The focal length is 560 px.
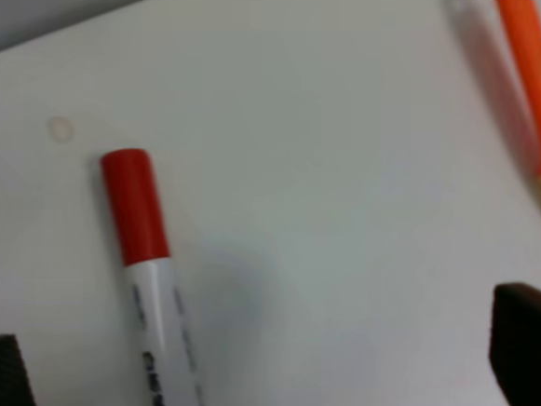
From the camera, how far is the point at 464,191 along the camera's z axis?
0.215 meters

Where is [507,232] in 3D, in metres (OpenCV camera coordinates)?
(0.089, 0.011, 0.213)

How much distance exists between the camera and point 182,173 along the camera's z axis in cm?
20.1

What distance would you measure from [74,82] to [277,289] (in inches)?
4.07

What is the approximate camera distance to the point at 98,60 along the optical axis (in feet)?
0.679

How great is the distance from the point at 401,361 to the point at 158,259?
90mm

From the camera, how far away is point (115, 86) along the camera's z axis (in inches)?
8.09

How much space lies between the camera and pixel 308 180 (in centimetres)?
20.8

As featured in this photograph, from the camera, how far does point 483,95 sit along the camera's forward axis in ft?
0.743

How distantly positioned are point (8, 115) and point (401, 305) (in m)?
0.153

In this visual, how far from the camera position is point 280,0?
22.4 centimetres

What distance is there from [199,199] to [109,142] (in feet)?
0.124

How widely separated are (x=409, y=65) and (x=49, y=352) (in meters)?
0.167

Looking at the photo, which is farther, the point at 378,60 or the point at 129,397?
the point at 378,60

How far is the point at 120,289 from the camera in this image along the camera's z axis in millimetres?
189

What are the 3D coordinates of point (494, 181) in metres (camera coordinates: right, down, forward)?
(0.086, -0.008, 0.218)

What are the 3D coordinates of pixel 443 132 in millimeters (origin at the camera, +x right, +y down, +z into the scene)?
(67, -27, 220)

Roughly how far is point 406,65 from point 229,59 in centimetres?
7.0

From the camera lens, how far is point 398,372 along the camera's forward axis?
19.5cm
